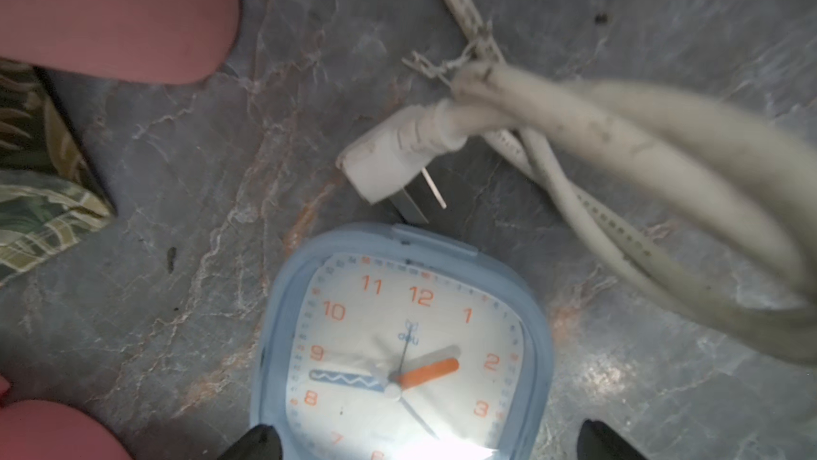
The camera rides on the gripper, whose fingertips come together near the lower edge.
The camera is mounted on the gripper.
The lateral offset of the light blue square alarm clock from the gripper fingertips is 0.9 cm to the left.
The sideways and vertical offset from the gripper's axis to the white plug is 1.4 cm to the left and 7.0 cm up.
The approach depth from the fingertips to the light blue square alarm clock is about 1.7 cm.
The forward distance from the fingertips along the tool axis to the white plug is 2.9 cm.
